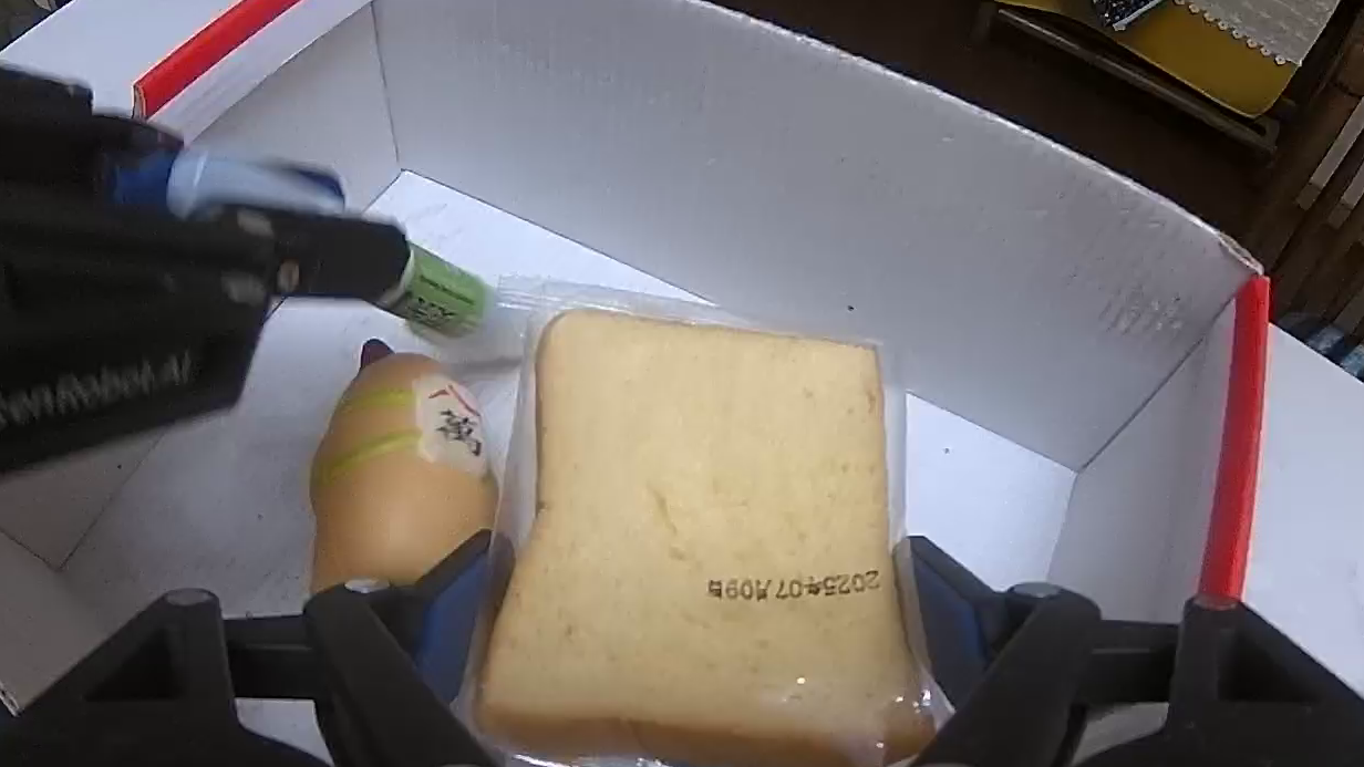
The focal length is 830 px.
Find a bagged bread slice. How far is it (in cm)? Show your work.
Pixel: (702, 603)
Edge pixels: (530, 529), (896, 576)
Size in the image = √((896 − 530)² + (576 − 529)²) = 369 px
Physical size ≈ 6.1 cm
Distance from the camera = focal length × physical size / size in the image = 830 × 6.1 / 369 = 13.7 cm
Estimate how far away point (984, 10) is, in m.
1.578
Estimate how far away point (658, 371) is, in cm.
15.1
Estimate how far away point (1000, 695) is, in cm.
7.0
